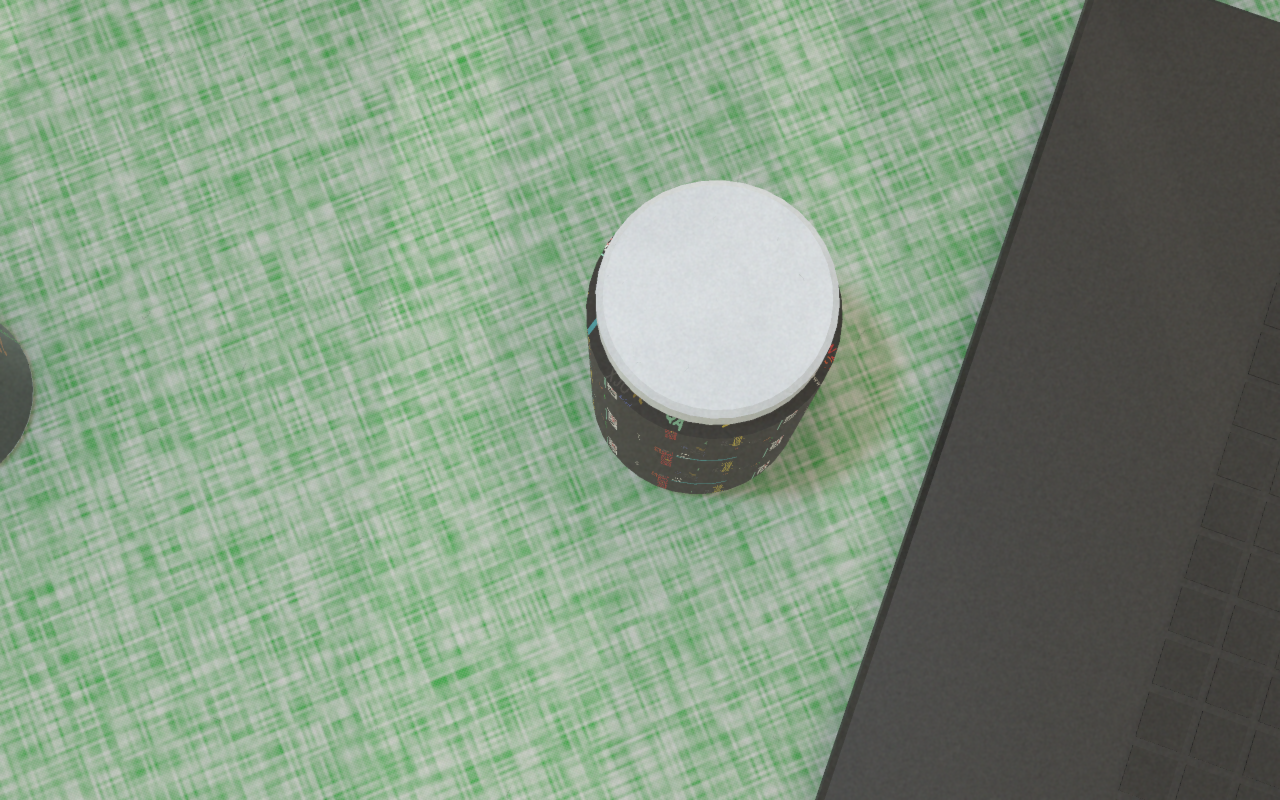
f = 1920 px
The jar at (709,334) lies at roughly 53 centimeters from the camera.
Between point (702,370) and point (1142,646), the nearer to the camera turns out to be point (702,370).
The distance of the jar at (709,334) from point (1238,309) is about 24 centimeters.
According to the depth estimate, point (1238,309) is 68 centimeters from the camera.
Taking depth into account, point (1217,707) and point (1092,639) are 5 centimeters apart.
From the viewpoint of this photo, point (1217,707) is 65 centimeters away.
